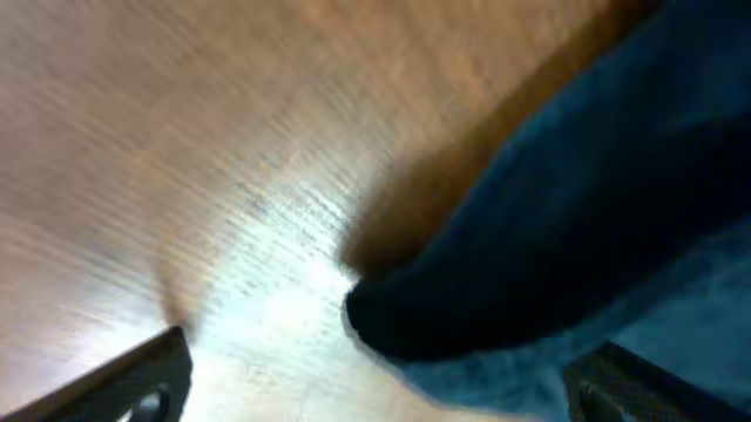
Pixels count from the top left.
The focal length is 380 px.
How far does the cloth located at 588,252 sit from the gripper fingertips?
0.058 metres
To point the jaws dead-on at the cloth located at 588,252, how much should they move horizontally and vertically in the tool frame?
right by 0.053 metres and up by 0.022 metres
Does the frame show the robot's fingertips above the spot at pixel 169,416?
yes
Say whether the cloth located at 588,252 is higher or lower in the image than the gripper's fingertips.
higher
